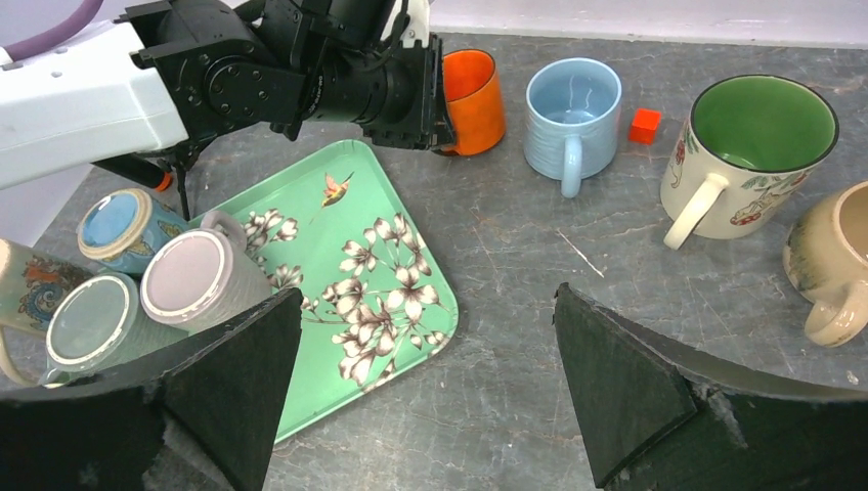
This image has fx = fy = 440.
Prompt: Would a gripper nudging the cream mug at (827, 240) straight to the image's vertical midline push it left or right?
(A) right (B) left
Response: B

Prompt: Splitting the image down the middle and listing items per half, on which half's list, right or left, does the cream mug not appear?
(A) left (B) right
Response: A

